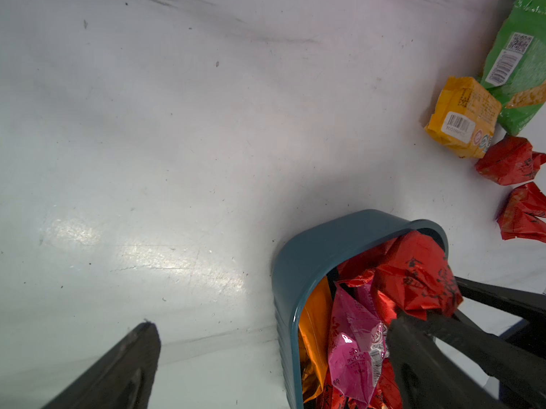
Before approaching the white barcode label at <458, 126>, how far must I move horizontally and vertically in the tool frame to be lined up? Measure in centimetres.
18.8 right and 3.6 up
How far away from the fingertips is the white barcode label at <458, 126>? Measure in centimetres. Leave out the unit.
25.5
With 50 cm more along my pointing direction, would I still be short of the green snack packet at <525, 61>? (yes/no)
No.
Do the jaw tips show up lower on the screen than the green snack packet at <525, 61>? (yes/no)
Yes.
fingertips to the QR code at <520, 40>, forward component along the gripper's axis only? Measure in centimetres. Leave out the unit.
20.2
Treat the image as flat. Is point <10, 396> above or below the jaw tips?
Below.
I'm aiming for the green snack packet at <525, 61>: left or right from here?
right
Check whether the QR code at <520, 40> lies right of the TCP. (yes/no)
Yes.
